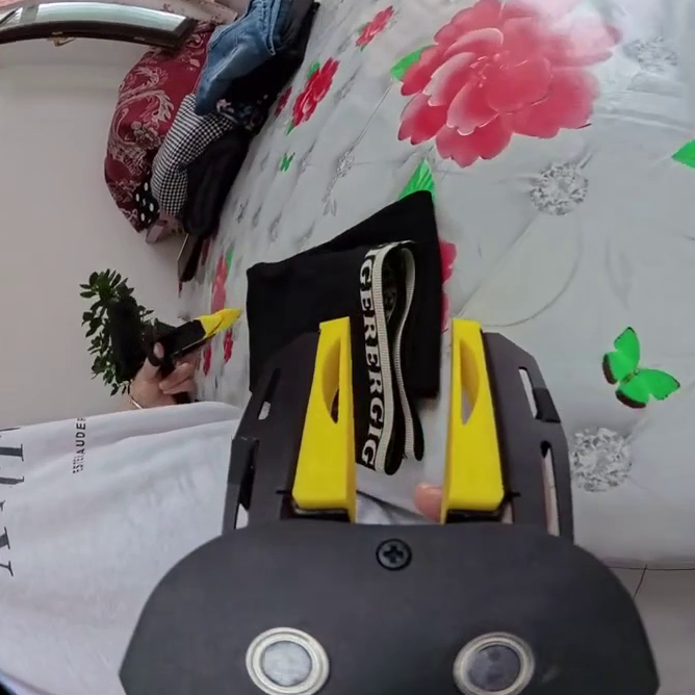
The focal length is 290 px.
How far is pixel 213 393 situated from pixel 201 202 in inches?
33.08

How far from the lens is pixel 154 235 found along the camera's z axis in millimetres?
1788

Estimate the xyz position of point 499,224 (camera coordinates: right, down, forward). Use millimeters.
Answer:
(135, -110, 224)

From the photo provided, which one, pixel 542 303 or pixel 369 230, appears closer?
pixel 542 303

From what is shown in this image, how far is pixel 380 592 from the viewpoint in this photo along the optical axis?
42mm

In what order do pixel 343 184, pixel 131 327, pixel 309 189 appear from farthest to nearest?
pixel 131 327 → pixel 309 189 → pixel 343 184

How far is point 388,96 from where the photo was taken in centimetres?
34.6

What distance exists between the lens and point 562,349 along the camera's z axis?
0.18 m

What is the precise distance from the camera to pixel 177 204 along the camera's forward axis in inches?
44.14

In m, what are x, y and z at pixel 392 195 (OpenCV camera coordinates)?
(0.054, -0.193, 0.337)

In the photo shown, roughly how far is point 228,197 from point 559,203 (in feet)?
4.34

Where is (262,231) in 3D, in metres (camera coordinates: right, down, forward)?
(-0.230, -0.301, 0.724)

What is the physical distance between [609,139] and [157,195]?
152.6cm

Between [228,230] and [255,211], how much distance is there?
33.2cm

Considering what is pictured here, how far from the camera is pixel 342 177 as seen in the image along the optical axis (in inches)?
16.96

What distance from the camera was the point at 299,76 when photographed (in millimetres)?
675

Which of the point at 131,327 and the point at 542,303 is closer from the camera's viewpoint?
the point at 542,303

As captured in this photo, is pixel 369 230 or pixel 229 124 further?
pixel 229 124

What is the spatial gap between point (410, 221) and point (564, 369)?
0.713 ft

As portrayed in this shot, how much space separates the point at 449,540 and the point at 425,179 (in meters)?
0.34

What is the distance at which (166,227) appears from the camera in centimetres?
177.4

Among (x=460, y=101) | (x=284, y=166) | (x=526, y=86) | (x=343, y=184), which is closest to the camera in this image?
(x=526, y=86)

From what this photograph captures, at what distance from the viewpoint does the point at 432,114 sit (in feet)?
0.92
